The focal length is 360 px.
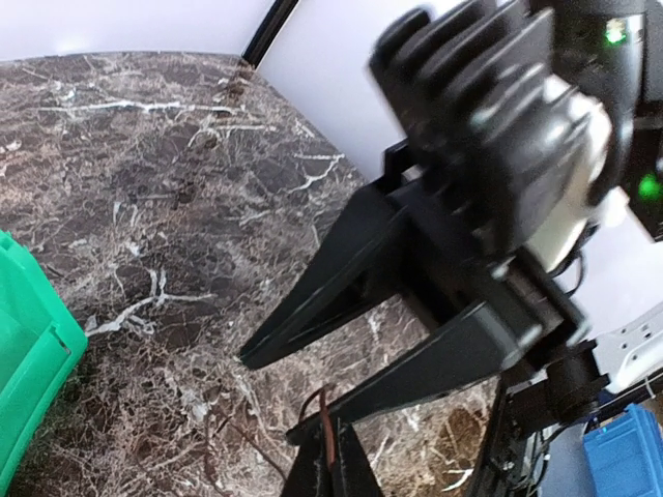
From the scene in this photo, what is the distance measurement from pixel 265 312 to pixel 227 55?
51.2 centimetres

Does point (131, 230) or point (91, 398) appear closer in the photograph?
point (91, 398)

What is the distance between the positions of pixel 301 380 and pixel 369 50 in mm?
540

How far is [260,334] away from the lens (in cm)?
12.4

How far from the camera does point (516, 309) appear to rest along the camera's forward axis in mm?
97

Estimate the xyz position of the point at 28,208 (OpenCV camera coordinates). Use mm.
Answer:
(-235, -33, 215)

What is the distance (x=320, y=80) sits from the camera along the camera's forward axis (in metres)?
0.619

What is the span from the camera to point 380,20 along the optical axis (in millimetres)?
521

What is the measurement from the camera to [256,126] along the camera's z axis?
0.469m

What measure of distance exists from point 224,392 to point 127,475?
92 mm

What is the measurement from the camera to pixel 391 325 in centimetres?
37.8

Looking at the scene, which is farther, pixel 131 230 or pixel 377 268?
pixel 131 230

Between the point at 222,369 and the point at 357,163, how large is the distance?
0.479 metres

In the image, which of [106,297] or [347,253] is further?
[106,297]

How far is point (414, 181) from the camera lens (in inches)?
4.90

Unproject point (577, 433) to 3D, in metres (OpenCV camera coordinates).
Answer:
(0.467, 0.337, 0.475)

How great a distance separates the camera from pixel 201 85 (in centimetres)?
46.0
